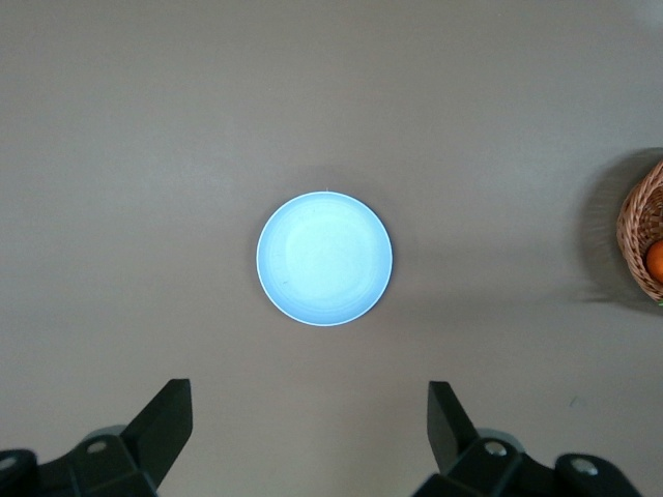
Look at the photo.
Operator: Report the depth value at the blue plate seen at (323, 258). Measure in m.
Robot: About 0.608 m.
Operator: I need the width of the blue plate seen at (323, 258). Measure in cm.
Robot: Just about 19.9 cm.
